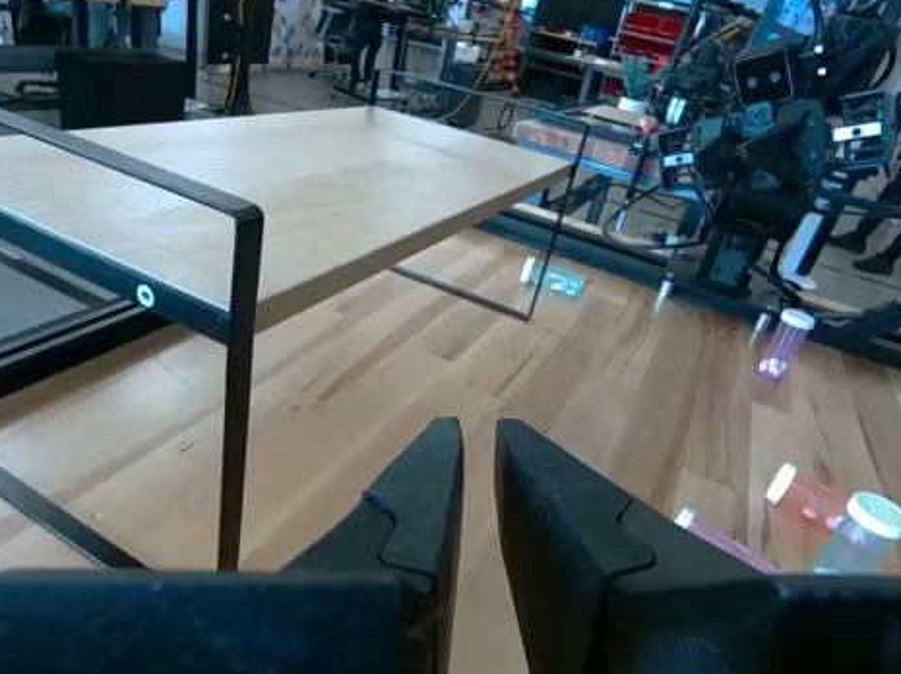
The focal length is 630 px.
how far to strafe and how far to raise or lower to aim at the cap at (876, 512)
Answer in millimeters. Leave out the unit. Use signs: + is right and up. 213, -132
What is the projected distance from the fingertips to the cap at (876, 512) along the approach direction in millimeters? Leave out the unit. 168
